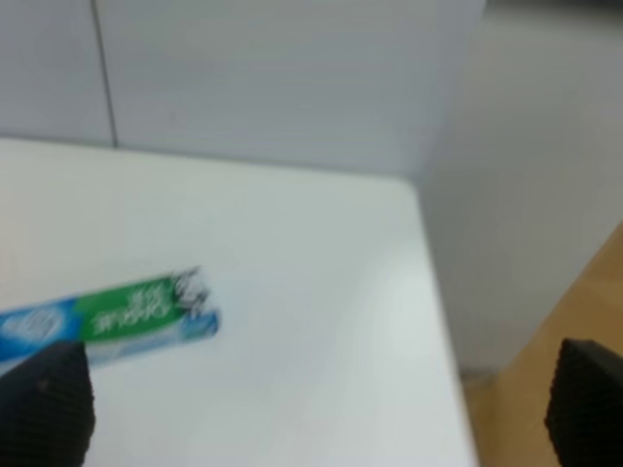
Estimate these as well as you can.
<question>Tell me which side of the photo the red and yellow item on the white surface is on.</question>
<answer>The item on the white surface is green and blue, not red and yellow, and it's on the left side.</answer>
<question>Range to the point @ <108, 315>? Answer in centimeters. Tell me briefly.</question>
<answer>The point @ <108, 315> sits about 54.5 centimeters away.</answer>
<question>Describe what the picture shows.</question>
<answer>A blurry close-up shows a green and blue item with white lettering lying on a white surface, with pale grey panels behind it, a brown surface at the right, and dark gripper tips at the lower corners.</answer>
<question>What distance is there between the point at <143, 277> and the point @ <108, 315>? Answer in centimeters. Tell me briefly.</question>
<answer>That's roughly 9.2 centimeters.</answer>
